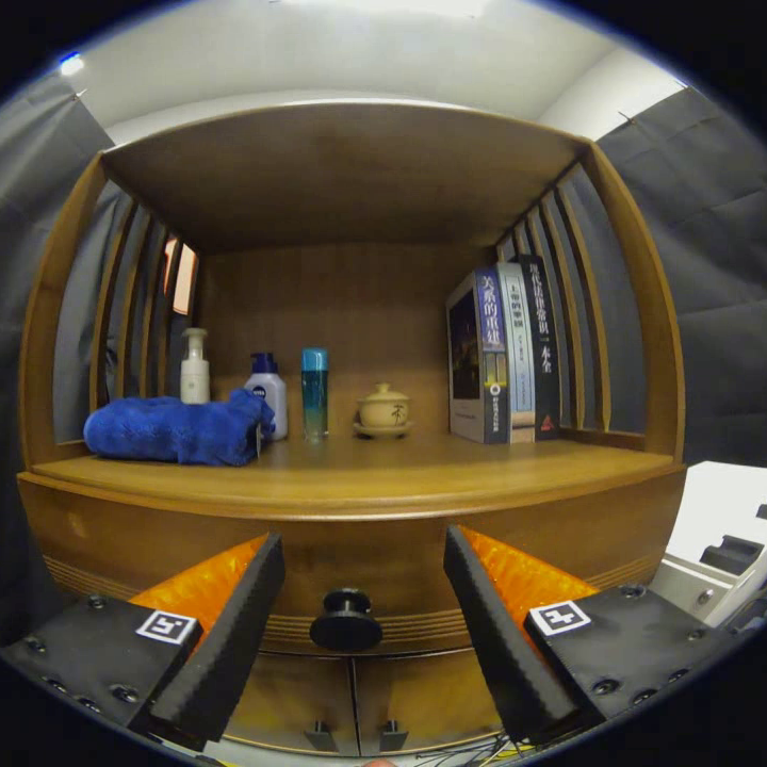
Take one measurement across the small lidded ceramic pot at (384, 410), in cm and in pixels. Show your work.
Actual span ≈ 7.5 cm
Opposite edges: (357, 410), (409, 410)
Span in the image = 409 - 357 = 52 px
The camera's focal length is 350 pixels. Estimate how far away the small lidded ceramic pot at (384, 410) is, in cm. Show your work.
Distance from the camera = focal length · actual span / span in the image = 350 · 7.5 / 52 = 50.5 cm
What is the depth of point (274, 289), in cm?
57.7
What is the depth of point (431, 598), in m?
0.191
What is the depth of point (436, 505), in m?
0.201
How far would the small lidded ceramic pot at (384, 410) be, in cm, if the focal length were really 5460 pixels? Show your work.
Distance from the camera = focal length · actual span / span in the image = 5460 · 7.5 / 52 = 787.5 cm
